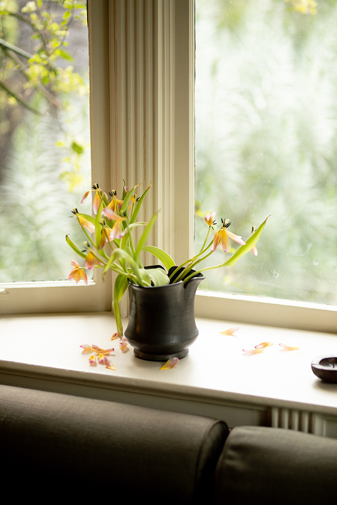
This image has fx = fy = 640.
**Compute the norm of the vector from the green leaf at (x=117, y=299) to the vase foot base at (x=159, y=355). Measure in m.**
~0.13 m.

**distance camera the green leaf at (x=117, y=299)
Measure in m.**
~1.20 m.

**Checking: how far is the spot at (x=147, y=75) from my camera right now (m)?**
~1.36 m.

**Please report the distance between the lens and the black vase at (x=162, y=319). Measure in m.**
~1.18 m.

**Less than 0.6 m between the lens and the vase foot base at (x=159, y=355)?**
No.

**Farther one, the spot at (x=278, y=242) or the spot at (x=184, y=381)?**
The spot at (x=278, y=242).

